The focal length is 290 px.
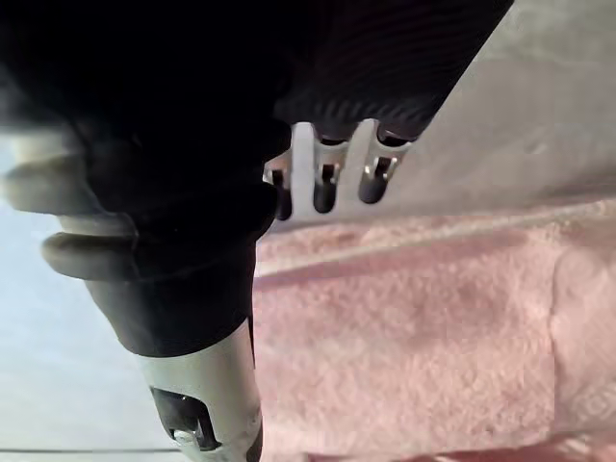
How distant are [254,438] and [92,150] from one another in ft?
0.318

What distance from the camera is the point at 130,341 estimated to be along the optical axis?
6.8cm

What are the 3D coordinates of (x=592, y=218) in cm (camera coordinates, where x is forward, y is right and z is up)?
(20.5, 20.7, 1.8)

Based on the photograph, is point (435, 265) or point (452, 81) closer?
point (452, 81)

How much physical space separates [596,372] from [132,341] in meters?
0.297

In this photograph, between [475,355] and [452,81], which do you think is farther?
[475,355]

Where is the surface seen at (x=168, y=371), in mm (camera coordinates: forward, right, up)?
(72, -32, -31)

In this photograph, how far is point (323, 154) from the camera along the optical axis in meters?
0.155

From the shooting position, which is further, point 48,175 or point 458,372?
point 458,372

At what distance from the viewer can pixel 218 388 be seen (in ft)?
0.257

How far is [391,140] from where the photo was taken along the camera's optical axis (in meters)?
0.141

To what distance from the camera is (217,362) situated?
7.5 cm

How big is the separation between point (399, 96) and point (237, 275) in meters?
0.062

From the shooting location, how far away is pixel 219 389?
0.258 feet

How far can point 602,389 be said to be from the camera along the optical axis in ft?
0.690

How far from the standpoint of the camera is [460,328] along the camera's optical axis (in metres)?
0.213

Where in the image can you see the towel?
(404, 337)

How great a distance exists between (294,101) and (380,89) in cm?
2.3
